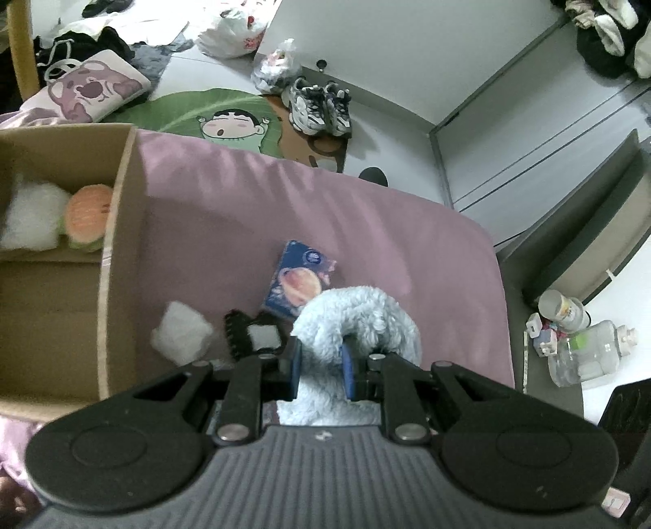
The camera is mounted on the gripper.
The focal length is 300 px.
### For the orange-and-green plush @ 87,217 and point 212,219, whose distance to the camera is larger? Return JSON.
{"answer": "point 212,219"}

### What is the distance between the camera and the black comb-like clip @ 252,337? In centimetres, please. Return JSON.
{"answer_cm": 23.0}

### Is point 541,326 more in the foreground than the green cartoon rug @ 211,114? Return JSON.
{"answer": true}

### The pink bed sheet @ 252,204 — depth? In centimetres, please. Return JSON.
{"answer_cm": 28.3}

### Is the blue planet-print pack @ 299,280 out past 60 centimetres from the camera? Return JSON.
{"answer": false}

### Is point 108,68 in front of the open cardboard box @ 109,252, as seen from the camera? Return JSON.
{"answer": false}

